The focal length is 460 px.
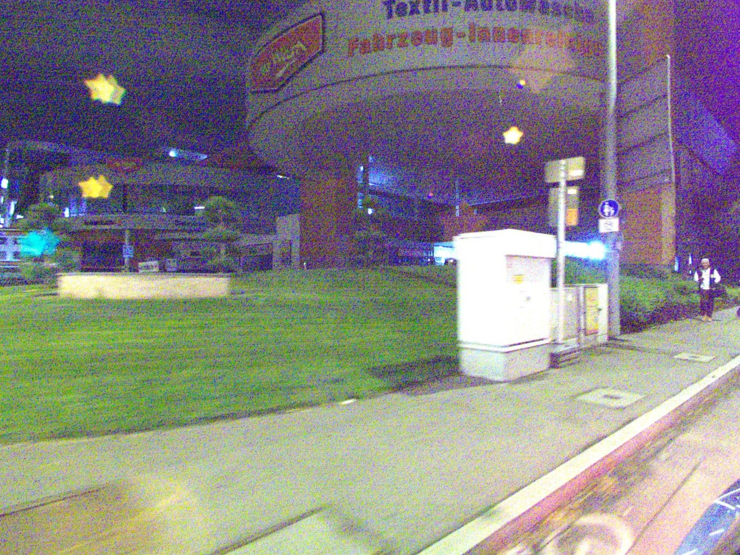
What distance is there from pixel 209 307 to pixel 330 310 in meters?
2.35

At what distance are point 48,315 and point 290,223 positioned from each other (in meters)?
47.3

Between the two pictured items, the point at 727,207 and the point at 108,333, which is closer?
the point at 108,333

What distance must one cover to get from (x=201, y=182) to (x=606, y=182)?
4655cm

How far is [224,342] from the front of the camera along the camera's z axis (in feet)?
19.8

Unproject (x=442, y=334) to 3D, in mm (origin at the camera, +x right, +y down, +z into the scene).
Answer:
(1309, 985, 8393)

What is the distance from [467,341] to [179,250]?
66.5m

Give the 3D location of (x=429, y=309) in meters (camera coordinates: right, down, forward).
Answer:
(1.32, 0.68, 10.27)

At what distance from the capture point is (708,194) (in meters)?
40.6

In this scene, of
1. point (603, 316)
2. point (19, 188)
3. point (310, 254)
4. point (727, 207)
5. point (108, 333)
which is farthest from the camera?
point (19, 188)

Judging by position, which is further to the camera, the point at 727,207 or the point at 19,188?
the point at 19,188

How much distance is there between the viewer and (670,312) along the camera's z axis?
48.7ft

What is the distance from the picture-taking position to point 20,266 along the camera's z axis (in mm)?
12451

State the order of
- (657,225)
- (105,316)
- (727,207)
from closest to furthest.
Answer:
1. (105,316)
2. (657,225)
3. (727,207)

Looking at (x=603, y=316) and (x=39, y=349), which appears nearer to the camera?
(x=39, y=349)

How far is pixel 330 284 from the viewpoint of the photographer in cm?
1267

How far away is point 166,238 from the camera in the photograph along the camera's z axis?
204ft

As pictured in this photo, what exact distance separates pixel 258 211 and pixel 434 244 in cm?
2126

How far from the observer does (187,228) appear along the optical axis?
162ft

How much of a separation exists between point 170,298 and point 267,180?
4920cm

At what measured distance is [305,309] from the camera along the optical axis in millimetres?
8293

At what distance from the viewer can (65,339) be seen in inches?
216

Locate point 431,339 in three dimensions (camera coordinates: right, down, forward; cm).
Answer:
(105, 101, 788)
